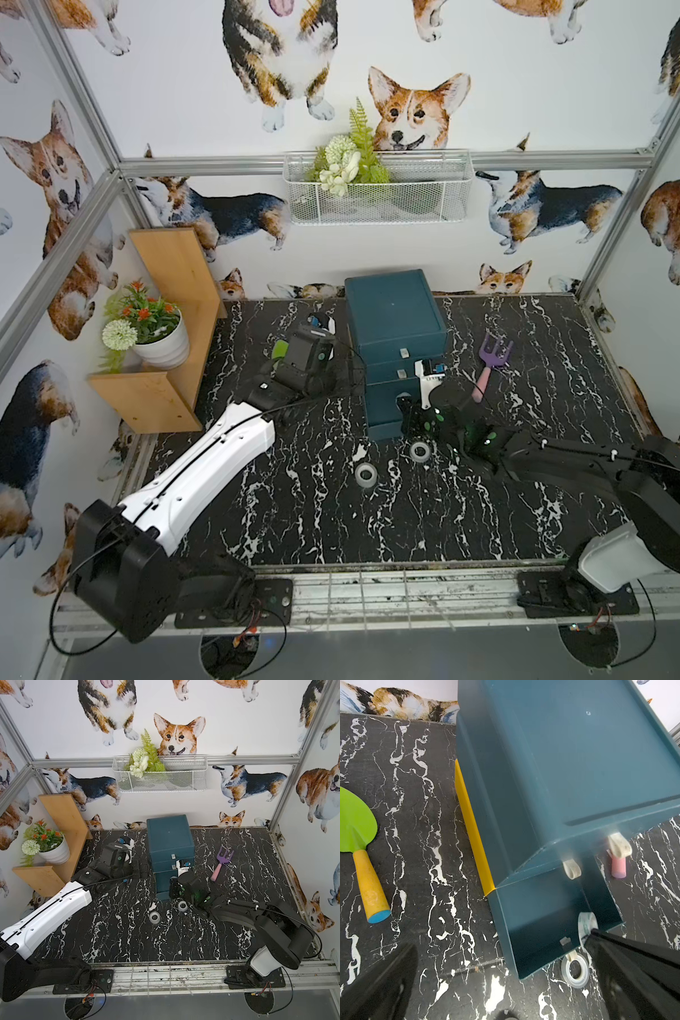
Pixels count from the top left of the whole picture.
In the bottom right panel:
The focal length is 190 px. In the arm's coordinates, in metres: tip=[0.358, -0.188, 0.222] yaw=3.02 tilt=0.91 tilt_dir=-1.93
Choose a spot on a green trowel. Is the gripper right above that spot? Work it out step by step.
Green trowel: at (347, 818)
Where the gripper would land: (466, 941)
Error right in the image ≈ -0.192 m
Error up in the image ≈ 0.159 m
Image right, in the arm's axes = (cos(yaw), sin(yaw)) = (cos(3.02), sin(3.02)) = (-0.993, 0.121)
Image up, in the arm's axes = (-sin(yaw), cos(yaw)) = (-0.121, -0.993)
Move = error right · image right + error up · image up = -0.192 · (-0.993, 0.121) + 0.159 · (-0.121, -0.993) = (0.171, -0.181) m
New position = tip + move = (0.358, -0.188) + (0.171, -0.181) = (0.529, -0.369) m
Length of the move = √(0.171² + (-0.181)²) = 0.249 m
Lined up (within 0.02 m)? 0.249 ≥ 0.02, so no
